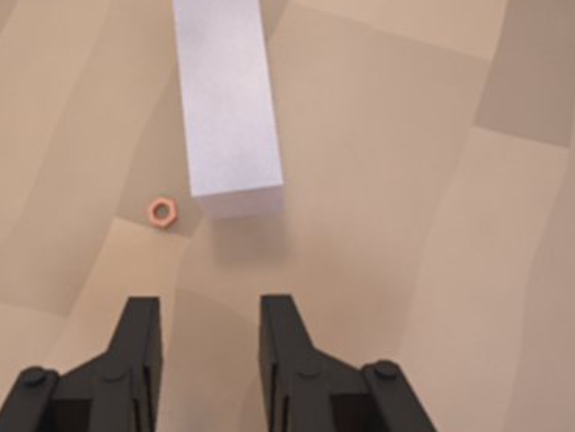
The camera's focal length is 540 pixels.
### How far does the surface at (493, 334) lie from the point of view of this shot (cm)? Tell me briefly.
Depth: 18.7 centimetres.

### Next, the distance between the block located at (226, 88) and the nut located at (156, 206). Answer in cm. Tell me briefly.
~5.4 centimetres

### From the camera's point of view, is the block located at (226, 88) more than 20 centimetres away? (Y/N)
N.

### Please report the distance between the lens and the nut located at (156, 206). Answer in cm. Tell me briefly.
Approximately 19.2 centimetres.

### Along the viewing direction, how far away is the surface at (391, 262) (cm)? Answer in a sentence.
It's 19.2 centimetres away.

### Compute the norm of the vector from the surface at (215, 240) to the surface at (391, 262). Answer in cm. Tell me briefly.
Somewhere around 6.1 centimetres.

### The surface at (346, 237) is how far from the camera (cm)? Tell me briefly.
Looks like 19.3 centimetres.

### How far is the surface at (493, 334) to the surface at (346, 237) (cm)? Answer in a sentence.
I'd say 5.6 centimetres.

